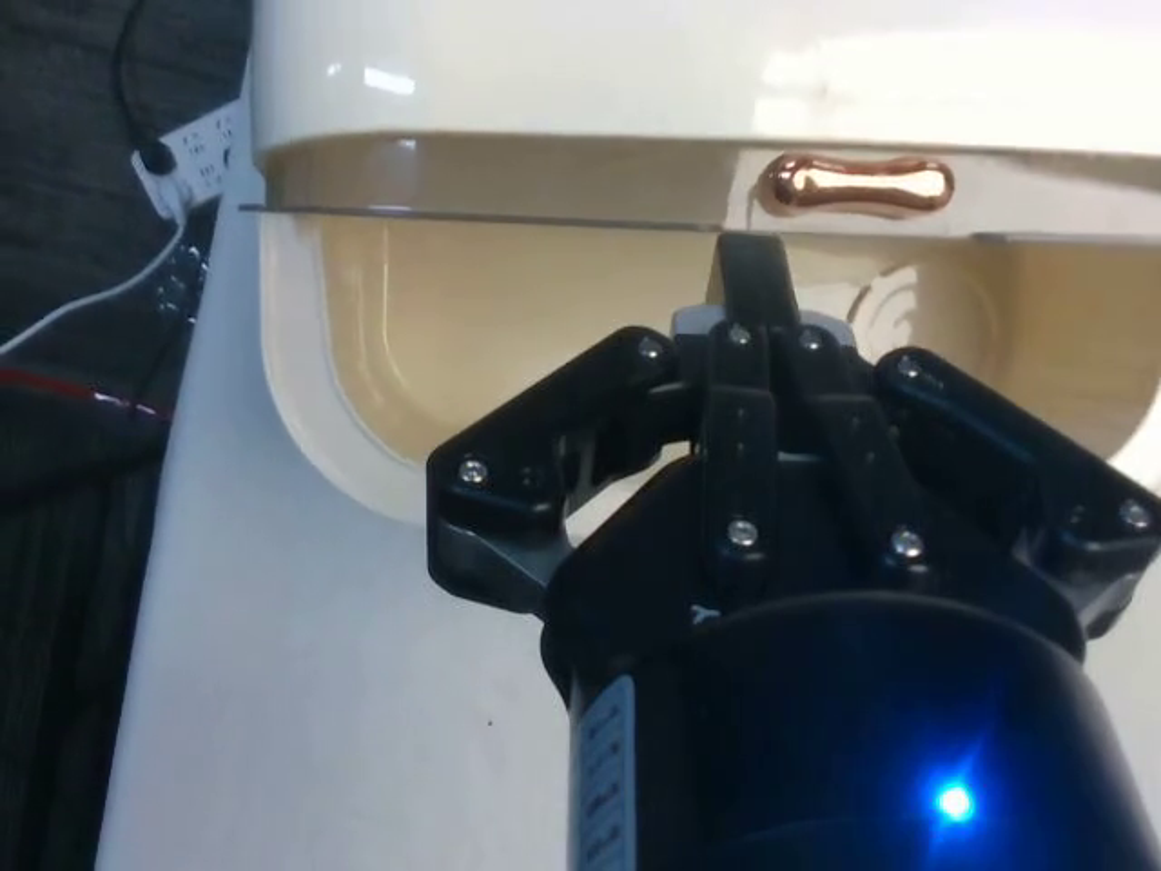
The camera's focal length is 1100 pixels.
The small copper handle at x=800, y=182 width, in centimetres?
The small copper handle at x=800, y=182: about 1.3 centimetres.

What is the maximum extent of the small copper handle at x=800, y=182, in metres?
My estimate is 0.047 metres.

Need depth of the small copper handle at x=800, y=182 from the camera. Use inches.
That's 10.7 inches.

